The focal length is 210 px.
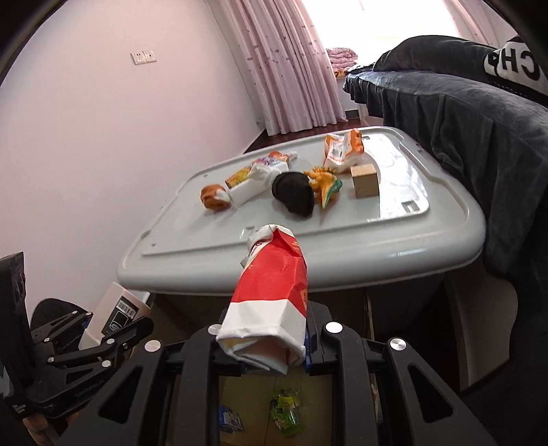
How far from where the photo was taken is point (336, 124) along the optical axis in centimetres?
178.9

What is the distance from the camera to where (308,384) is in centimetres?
39.4

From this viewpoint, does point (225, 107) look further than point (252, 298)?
Yes

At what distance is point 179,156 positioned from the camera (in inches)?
36.49

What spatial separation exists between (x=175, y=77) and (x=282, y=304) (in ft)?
4.298

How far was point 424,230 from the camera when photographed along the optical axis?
0.637 feet

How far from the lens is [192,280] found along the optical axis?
0.257 metres

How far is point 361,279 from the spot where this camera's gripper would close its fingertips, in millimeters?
104

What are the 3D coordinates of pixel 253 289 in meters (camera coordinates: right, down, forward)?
(-0.009, 0.021, 0.084)

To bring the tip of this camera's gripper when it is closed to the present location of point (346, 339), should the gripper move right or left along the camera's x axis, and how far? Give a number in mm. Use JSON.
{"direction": "right", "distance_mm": 26}

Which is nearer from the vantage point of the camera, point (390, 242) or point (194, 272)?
point (390, 242)

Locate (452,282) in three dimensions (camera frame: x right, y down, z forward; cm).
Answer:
(36.2, 8.9, 31.4)

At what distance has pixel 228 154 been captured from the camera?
4.527 feet

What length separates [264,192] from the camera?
0.377 m

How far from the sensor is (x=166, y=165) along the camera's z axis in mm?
843

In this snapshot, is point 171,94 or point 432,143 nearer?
point 432,143

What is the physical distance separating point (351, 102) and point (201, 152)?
5.215 ft

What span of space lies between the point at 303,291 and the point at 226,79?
6.123 feet

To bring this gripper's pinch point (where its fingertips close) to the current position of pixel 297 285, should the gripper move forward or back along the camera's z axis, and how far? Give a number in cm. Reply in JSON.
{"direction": "back", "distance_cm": 4.2}

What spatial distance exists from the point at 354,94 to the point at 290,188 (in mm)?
921

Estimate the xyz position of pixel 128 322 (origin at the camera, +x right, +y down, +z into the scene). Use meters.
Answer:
(-0.124, 0.070, 0.134)

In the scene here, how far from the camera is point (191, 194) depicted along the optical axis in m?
0.509

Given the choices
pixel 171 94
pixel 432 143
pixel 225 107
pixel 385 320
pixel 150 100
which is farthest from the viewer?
pixel 225 107

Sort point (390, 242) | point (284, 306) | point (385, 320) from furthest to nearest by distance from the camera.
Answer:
point (385, 320) > point (390, 242) > point (284, 306)

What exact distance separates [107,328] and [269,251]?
152mm

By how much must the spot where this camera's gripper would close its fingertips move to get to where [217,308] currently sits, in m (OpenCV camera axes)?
(-0.098, 0.079, 0.196)

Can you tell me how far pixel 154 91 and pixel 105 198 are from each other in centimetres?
59.0
